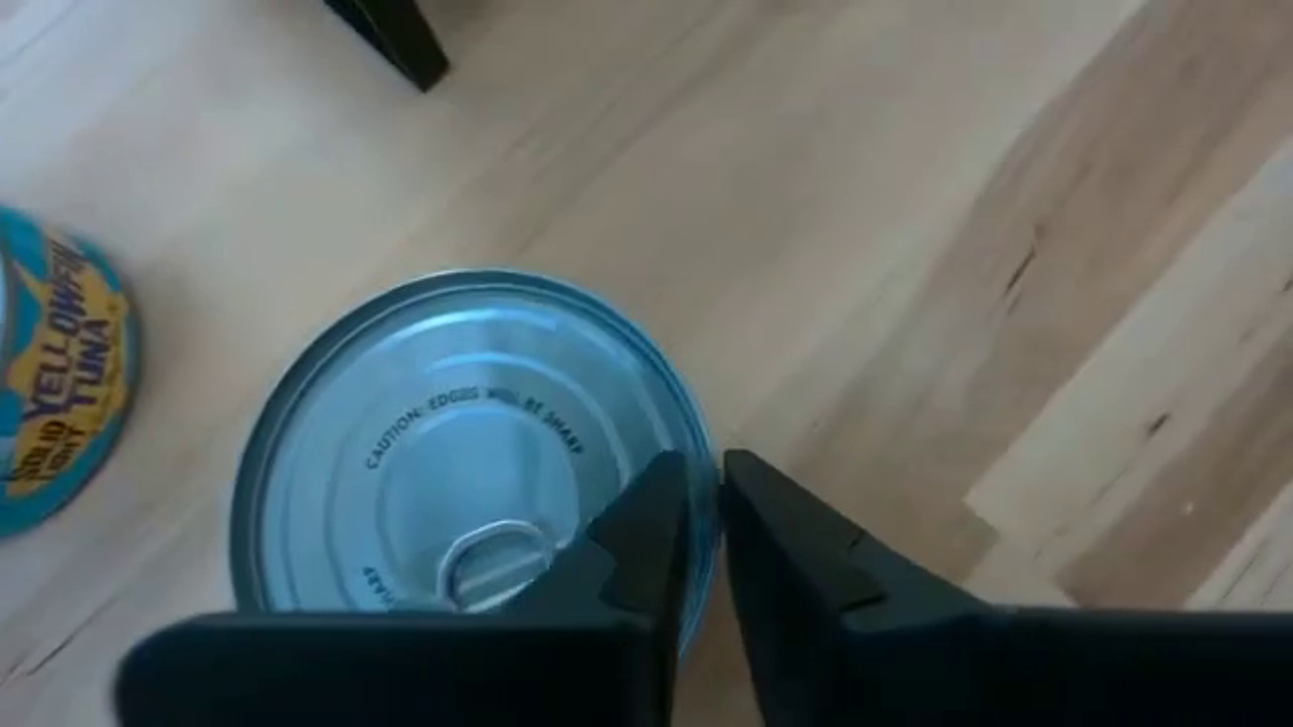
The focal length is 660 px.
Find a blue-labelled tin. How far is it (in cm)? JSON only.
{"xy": [69, 354], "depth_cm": 13.4}
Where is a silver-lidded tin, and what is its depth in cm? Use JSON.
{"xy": [473, 410], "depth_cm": 11.5}
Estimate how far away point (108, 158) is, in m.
0.169
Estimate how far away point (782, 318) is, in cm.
14.8
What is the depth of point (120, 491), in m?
0.151
